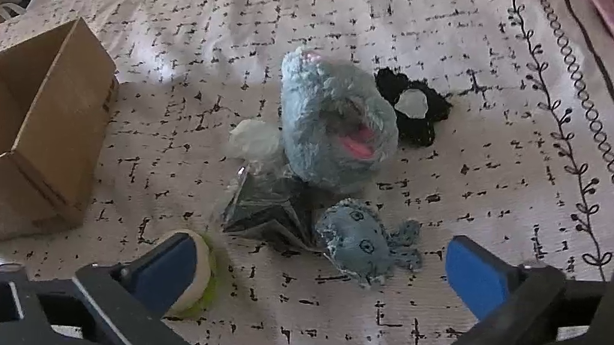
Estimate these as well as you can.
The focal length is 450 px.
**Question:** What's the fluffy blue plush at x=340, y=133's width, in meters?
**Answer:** Approximately 0.077 m

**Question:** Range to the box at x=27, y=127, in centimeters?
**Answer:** Approximately 29.5 cm

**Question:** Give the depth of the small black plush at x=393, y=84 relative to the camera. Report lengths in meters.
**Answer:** Approximately 0.366 m

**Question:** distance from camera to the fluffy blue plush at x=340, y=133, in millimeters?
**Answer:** Approximately 301 mm

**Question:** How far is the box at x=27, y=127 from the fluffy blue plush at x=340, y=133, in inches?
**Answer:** Approximately 9.5 in

